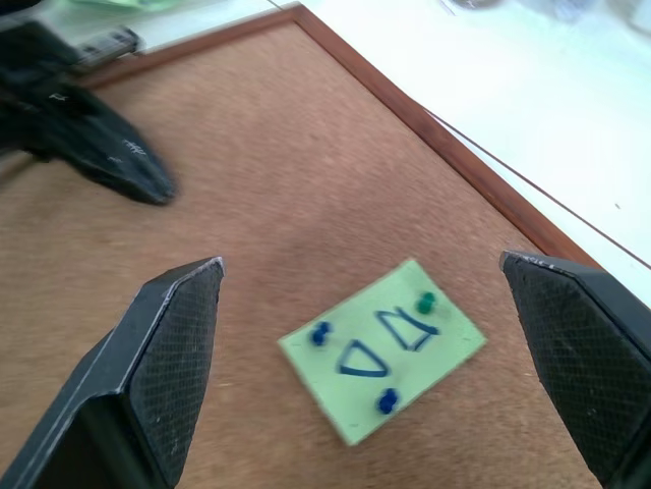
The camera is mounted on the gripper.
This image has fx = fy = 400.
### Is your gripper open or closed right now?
It's open.

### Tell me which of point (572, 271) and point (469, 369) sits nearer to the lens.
point (572, 271)

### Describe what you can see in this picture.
A light green note with blue markings is held by pushpins on a brown, cork-like board with a reddish-brown frame, with dark gripper fingers on either side and a blurry black object at the upper left.

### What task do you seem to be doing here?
It looks like pinning a note to a board or taking it down.

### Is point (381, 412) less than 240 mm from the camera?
yes

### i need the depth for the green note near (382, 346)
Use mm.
approximately 180 mm

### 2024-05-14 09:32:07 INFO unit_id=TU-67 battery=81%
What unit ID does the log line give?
TU-67

